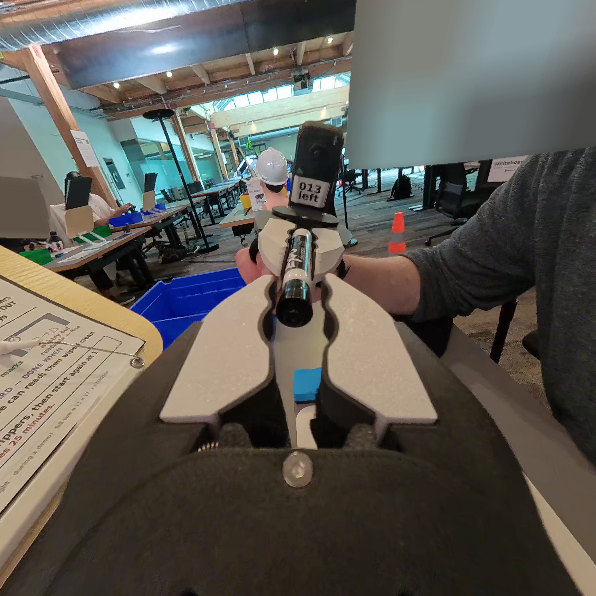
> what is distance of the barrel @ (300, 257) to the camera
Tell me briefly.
Maybe 162 millimetres.
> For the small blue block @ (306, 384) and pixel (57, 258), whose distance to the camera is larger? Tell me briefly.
Pixel (57, 258) is further.
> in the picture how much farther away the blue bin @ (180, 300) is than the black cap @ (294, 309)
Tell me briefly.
My estimate is 532 millimetres.
